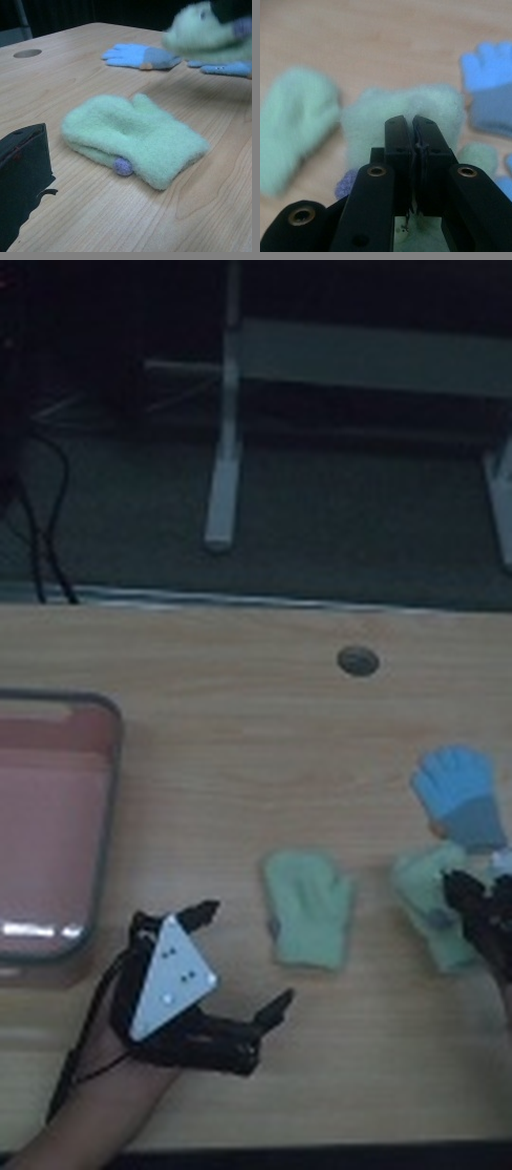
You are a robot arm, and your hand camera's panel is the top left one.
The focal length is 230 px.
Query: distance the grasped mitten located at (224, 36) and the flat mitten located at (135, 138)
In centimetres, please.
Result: about 11.6 centimetres
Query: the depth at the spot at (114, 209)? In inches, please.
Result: about 5.8 inches
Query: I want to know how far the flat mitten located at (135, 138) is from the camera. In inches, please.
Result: about 7.1 inches
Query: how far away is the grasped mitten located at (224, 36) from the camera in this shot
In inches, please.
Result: about 7.5 inches
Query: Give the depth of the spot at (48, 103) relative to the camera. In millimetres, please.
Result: about 268 millimetres
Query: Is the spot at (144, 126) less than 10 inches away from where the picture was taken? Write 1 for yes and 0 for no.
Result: 1
